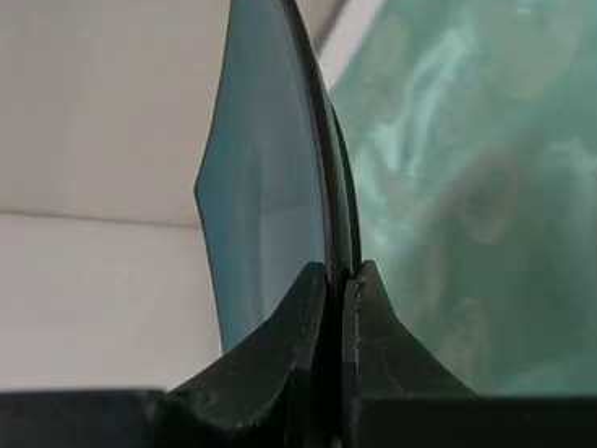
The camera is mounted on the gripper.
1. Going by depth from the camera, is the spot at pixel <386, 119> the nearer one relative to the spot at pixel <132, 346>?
yes
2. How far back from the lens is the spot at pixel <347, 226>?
14.3cm
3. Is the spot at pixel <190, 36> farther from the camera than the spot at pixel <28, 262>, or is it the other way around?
the spot at pixel <28, 262>
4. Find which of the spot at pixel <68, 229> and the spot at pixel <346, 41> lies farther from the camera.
the spot at pixel <68, 229>
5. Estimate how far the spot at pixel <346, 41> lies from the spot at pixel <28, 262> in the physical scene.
53.8cm
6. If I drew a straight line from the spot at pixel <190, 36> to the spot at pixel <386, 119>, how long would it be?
29.6cm
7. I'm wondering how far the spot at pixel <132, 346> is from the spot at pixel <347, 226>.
73.9cm
